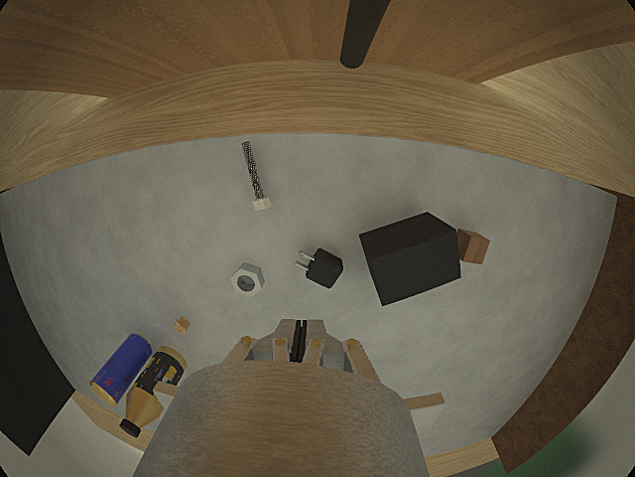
the bolt at pixel (255, 179) to the can at pixel (121, 369) dist - 348 millimetres.
point (411, 379) z distance from camera - 329 millimetres.
distance from camera to the charger at pixel (321, 267) - 235 millimetres.
foreground pick, the box at pixel (411, 256) vs the block at pixel (471, 246) - The box.
foreground pick, point (338, 121) vs the bottle at pixel (142, 393) - The bottle at pixel (142, 393).
range the box at pixel (411, 256) to the nut at pixel (245, 286) - 182 millimetres.
the nut at pixel (245, 286) distance from viewpoint - 266 millimetres.
the bolt at pixel (255, 179) camera distance - 224 millimetres.
